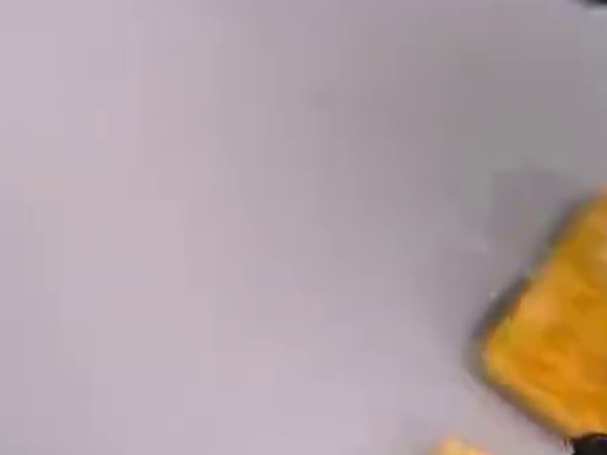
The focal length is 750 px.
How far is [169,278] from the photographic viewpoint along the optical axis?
28.7 cm

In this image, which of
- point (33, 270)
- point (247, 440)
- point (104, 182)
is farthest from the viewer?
point (104, 182)

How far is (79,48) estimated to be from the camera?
0.336 m

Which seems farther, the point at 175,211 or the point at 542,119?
the point at 542,119

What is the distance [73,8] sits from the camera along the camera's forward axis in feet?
1.139

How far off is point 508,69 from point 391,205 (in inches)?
3.67

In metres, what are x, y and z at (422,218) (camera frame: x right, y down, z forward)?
(0.047, -0.004, 0.311)

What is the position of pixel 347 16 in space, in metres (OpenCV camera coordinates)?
(0.020, -0.100, 0.358)

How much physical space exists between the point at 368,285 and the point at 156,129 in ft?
0.368

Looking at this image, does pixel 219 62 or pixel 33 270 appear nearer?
pixel 33 270

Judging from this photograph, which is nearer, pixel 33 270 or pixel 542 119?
pixel 33 270

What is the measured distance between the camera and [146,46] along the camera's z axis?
340 mm

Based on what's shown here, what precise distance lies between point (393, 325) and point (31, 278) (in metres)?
0.139

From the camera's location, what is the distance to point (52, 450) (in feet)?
0.826

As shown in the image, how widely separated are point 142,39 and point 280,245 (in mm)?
123

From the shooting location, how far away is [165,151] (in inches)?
12.33

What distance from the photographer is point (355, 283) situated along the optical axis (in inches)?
11.57

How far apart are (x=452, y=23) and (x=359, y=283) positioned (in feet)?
0.474

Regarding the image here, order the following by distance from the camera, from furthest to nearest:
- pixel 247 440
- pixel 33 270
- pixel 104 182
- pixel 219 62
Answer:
pixel 219 62
pixel 104 182
pixel 33 270
pixel 247 440

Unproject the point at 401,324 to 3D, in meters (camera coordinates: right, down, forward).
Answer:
(0.035, 0.036, 0.288)

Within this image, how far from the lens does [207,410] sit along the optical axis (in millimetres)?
265

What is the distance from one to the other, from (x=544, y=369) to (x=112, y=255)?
0.529ft

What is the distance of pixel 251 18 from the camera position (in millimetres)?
353
